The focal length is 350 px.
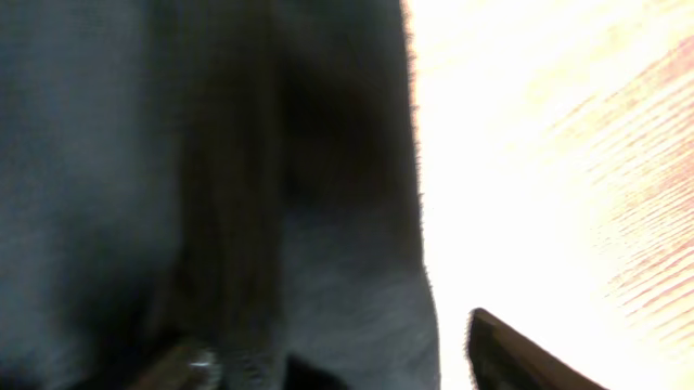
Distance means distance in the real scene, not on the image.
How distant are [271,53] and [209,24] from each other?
19 mm

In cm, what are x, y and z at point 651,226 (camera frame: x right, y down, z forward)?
(13.5, 1.4, 15.5)

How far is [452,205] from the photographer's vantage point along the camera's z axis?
141 millimetres

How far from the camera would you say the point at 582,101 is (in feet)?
0.424

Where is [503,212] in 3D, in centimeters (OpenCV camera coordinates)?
(6.4, 0.7, 14.4)

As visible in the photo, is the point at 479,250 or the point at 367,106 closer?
the point at 367,106

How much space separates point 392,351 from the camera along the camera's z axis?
14.2cm

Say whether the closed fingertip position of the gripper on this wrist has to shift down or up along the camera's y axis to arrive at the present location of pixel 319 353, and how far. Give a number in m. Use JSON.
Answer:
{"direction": "down", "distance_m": 0.027}

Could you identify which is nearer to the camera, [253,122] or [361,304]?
[253,122]

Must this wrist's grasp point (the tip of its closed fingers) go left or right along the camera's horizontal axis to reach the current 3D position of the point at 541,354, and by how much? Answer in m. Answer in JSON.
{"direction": "right", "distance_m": 0.038}

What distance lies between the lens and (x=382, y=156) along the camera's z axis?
12.0 centimetres

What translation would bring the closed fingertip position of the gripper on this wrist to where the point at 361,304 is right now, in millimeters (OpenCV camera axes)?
(6, 8, 39)

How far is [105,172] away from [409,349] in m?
0.129

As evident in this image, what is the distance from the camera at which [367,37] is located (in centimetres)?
10.7

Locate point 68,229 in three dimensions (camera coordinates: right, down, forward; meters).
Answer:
(-0.091, 0.011, 0.114)

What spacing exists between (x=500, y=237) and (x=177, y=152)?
129 mm

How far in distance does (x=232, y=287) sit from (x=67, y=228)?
0.056 metres

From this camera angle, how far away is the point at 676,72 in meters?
0.129

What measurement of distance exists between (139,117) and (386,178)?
0.081m

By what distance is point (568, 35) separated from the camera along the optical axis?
4.71 inches

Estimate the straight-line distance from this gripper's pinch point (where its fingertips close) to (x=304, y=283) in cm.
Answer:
3.6

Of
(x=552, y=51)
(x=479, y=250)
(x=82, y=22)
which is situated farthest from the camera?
(x=479, y=250)

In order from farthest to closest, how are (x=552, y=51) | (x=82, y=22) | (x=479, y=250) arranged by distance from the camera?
(x=479, y=250) > (x=552, y=51) > (x=82, y=22)

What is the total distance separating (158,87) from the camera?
0.105 metres

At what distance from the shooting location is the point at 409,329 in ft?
0.472

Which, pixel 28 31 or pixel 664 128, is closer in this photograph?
pixel 28 31
